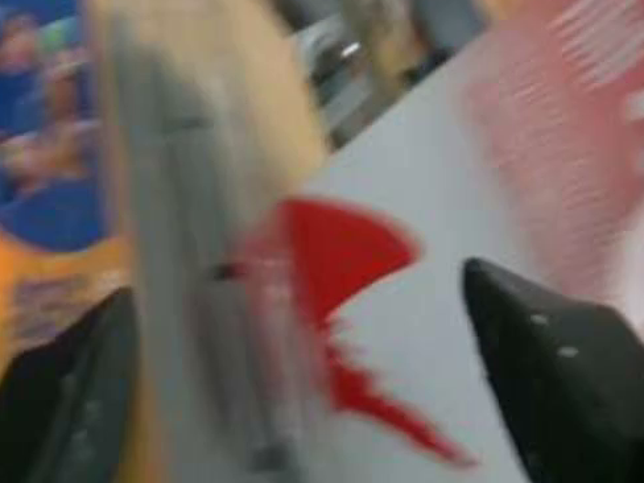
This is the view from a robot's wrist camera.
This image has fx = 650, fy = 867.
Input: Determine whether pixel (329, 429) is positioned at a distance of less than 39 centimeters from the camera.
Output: yes
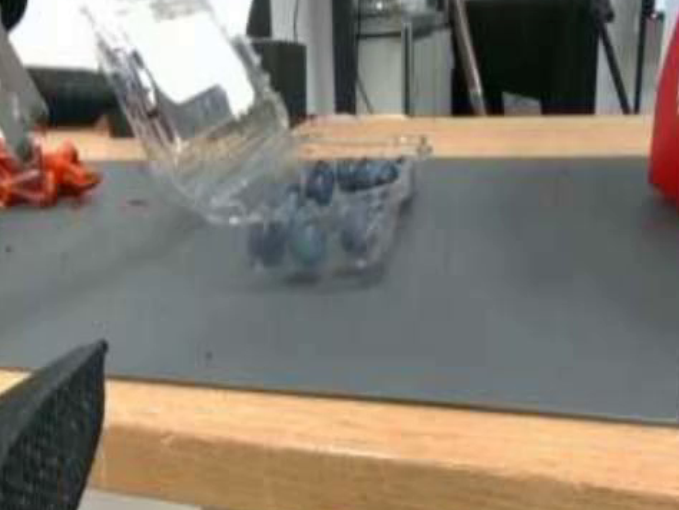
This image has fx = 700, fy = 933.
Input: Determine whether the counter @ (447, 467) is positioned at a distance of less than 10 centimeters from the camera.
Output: no
